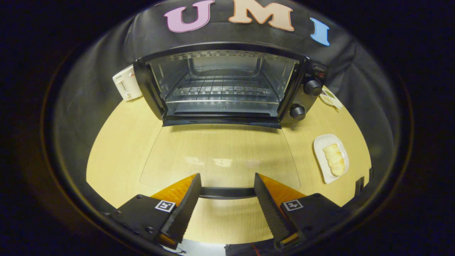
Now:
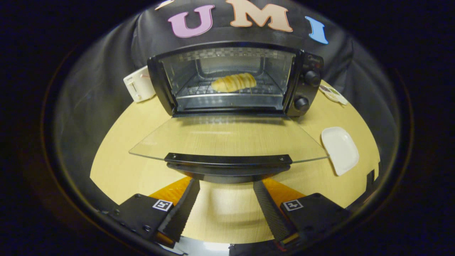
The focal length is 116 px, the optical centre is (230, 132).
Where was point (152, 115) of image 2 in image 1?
[142, 115]
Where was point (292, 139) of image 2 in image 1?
[284, 147]
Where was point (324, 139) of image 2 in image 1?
[315, 147]
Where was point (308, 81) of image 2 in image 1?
[308, 91]
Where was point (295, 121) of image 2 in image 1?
[288, 128]
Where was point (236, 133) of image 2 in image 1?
[228, 140]
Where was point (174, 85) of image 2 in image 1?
[163, 88]
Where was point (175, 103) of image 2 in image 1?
[165, 107]
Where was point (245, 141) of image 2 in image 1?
[237, 149]
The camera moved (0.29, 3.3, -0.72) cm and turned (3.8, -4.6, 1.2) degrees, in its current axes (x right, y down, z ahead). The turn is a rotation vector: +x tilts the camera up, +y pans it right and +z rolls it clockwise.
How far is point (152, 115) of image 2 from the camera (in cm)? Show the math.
In image 1: (142, 115)
Lens distortion: too large to triangulate
Depth ~ 32.9 cm
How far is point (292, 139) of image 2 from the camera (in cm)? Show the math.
In image 1: (284, 147)
Lens distortion: too large to triangulate
Depth ~ 23.3 cm
